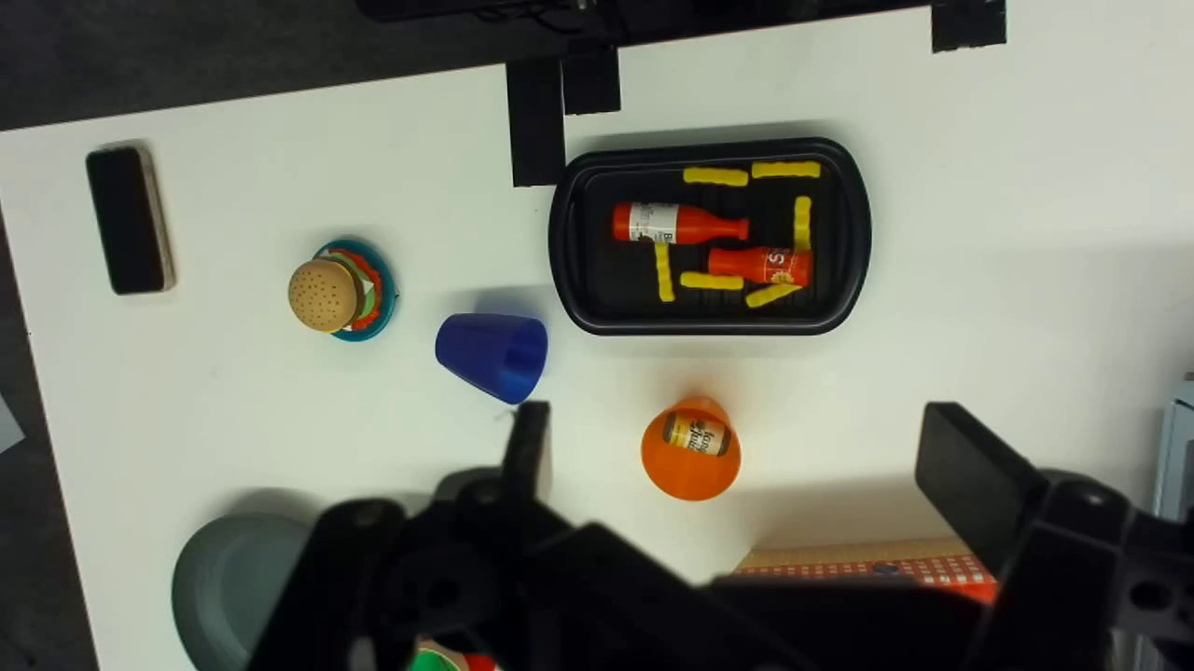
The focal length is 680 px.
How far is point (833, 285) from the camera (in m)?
0.551
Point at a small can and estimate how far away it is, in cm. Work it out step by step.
Location: (698, 434)
Opposite edges: (664, 426), (729, 441)
Size in the image = sqrt((729 - 664)^2 + (441 - 426)^2) = 67 px
True size: about 5.3 cm
Depth = focal length * true size / size in the image = 680 * 5.3 / 67 = 53.8 cm
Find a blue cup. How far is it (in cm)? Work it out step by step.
Location: (491, 346)
Opposite edges: (444, 322), (541, 371)
Size in the image = sqrt((541 - 444)^2 + (371 - 322)^2) = 109 px
True size: about 9.9 cm
Depth = focal length * true size / size in the image = 680 * 9.9 / 109 = 61.8 cm
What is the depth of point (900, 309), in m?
0.555
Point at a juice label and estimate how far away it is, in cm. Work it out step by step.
Location: (653, 215)
Opposite edges: (628, 219), (677, 224)
Size in the image = sqrt((677 - 628)^2 + (224 - 219)^2) = 49 px
True size: about 4.0 cm
Depth = focal length * true size / size in the image = 680 * 4.0 / 49 = 55.5 cm
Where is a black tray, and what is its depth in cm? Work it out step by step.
Location: (603, 267)
Opposite edges: (548, 236), (870, 236)
Size in the image = 870 - 548 = 322 px
True size: about 25.8 cm
Depth = focal length * true size / size in the image = 680 * 25.8 / 322 = 54.5 cm
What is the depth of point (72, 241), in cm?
74.3
